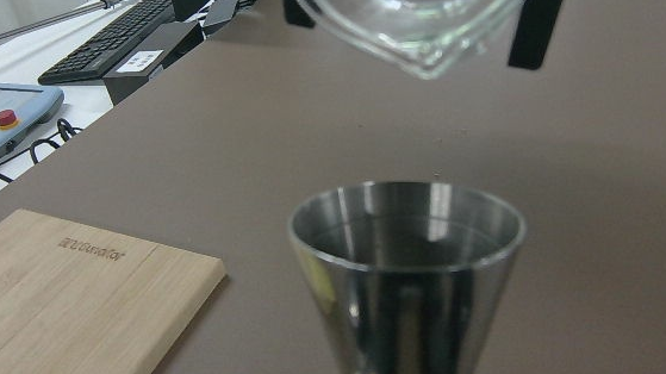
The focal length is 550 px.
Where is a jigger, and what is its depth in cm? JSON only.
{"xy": [386, 317], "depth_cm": 10.2}
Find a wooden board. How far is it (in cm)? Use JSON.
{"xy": [82, 306], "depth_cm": 41.9}
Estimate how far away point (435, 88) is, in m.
0.68
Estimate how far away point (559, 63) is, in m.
0.70
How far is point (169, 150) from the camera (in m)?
0.63
